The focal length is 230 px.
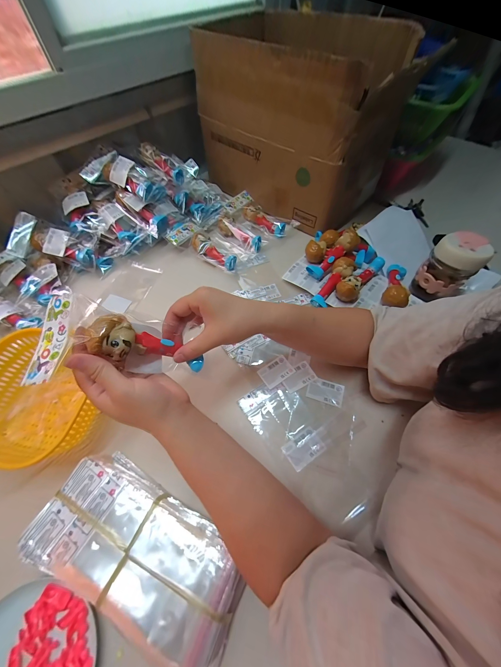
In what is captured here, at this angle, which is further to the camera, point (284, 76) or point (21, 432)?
point (284, 76)

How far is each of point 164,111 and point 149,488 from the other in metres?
0.855

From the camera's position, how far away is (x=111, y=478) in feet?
0.989

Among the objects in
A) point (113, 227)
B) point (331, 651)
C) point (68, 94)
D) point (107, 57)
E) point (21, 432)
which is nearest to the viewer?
point (331, 651)

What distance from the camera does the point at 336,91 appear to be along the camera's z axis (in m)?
0.383

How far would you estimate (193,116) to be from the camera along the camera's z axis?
1.964 feet

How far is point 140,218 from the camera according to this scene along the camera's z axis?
53.5cm

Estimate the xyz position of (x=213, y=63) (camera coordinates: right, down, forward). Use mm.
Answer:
(-78, -550, 484)

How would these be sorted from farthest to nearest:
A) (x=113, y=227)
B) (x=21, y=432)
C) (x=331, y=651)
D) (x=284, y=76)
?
(x=113, y=227)
(x=284, y=76)
(x=21, y=432)
(x=331, y=651)

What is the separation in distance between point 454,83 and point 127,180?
78.7 cm

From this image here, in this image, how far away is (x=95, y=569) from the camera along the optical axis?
0.255 metres

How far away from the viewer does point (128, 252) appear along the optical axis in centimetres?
54.4

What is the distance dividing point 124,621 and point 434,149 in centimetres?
107.1

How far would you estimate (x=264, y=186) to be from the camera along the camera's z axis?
0.606m

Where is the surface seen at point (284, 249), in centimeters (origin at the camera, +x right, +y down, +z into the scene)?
(8.4, -20.8, 59.0)

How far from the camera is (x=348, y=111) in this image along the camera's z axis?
0.389 m

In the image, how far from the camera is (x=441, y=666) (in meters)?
0.136

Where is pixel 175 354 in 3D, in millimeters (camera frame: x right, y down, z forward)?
(-93, 27, 276)

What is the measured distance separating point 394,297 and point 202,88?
64.6 cm

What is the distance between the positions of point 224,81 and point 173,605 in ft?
2.832

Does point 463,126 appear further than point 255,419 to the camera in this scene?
Yes

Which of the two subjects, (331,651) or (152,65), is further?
(152,65)

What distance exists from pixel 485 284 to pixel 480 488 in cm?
49.8
